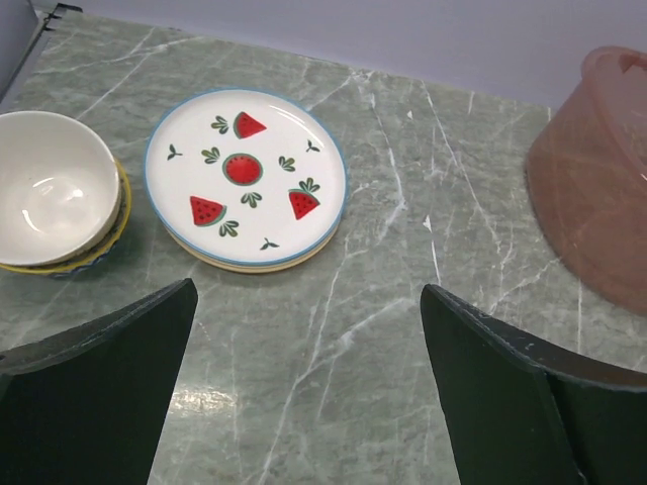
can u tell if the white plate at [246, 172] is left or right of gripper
left
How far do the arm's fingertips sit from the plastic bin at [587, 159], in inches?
17.5 inches
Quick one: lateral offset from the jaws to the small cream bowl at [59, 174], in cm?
left: 22.0 centimeters
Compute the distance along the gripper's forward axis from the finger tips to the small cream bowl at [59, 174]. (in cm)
17.4 centimeters
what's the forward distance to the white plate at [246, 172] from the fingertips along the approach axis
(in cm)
24.2 centimeters
